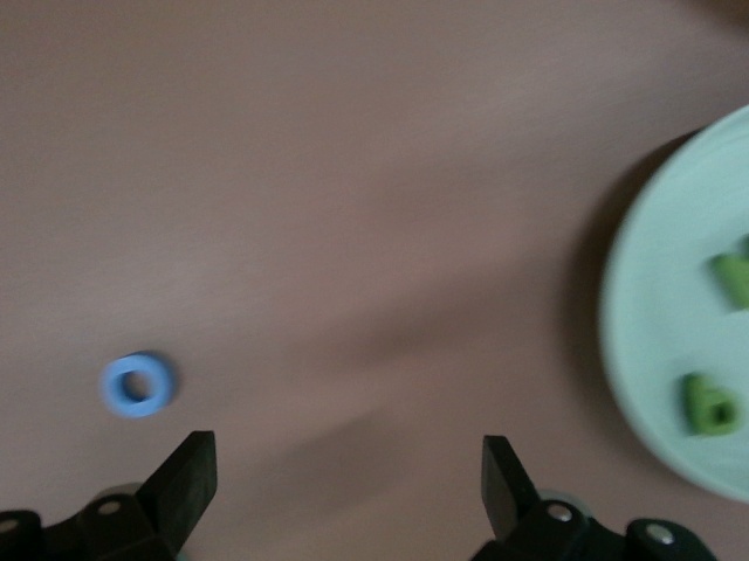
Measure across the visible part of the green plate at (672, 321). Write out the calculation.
Real size ≈ 15.5 cm
Edge pixels: (674, 154), (674, 469)
Size in the image = 469 − 154 = 315 px
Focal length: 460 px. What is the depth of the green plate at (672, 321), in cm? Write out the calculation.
Distance = focal length × real size / size in the image = 460 × 15.5 / 315 = 22.6 cm
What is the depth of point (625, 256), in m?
0.223
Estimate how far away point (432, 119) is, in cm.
22.5
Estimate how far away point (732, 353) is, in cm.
23.4
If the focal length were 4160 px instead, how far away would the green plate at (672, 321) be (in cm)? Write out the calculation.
Distance = focal length × real size / size in the image = 4160 × 15.5 / 315 = 204.7 cm
